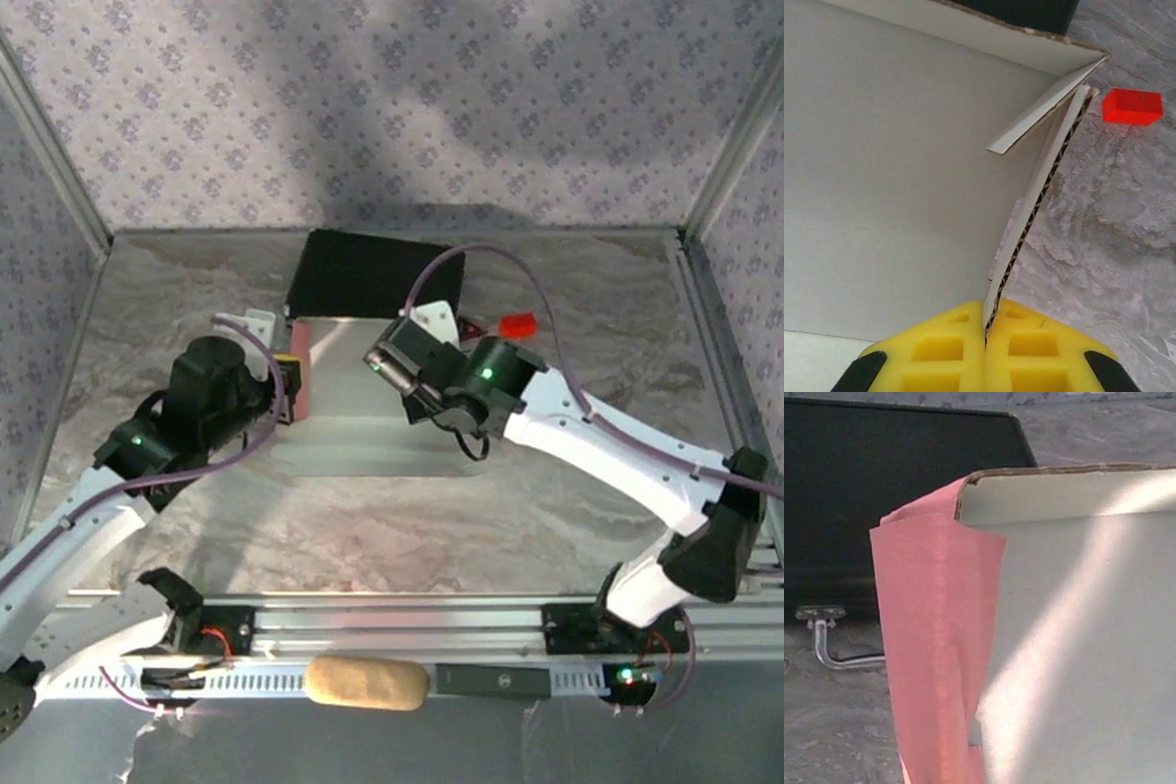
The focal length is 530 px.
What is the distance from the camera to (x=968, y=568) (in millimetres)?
80

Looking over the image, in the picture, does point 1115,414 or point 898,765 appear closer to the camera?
point 898,765

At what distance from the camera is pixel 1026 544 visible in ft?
0.357

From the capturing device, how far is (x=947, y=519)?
8.0cm

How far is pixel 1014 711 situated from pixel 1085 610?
0.090 ft

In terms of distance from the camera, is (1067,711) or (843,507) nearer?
(1067,711)

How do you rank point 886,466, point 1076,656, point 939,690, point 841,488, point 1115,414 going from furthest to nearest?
1. point 1115,414
2. point 886,466
3. point 841,488
4. point 1076,656
5. point 939,690

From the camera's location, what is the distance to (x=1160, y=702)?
135 mm

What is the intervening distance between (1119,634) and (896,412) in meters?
0.405

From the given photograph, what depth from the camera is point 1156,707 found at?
0.134 m

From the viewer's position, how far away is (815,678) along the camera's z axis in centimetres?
37.2

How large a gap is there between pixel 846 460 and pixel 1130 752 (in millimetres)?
358

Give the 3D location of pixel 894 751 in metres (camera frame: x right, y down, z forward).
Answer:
(-0.059, 0.111, 0.353)

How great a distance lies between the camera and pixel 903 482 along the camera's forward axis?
0.427 metres

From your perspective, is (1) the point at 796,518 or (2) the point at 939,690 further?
(1) the point at 796,518

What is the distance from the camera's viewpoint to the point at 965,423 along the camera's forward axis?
0.495 meters

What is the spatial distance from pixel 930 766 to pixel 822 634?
302 mm

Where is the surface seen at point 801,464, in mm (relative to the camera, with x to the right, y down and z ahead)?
(-139, -96, 410)

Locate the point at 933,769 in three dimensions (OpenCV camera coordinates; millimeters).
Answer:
(-7, 29, 82)

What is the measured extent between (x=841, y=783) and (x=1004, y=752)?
0.253 metres

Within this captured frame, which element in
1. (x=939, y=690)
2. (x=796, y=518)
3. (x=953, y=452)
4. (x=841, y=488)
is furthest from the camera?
(x=953, y=452)

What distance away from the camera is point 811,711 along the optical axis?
35.5cm
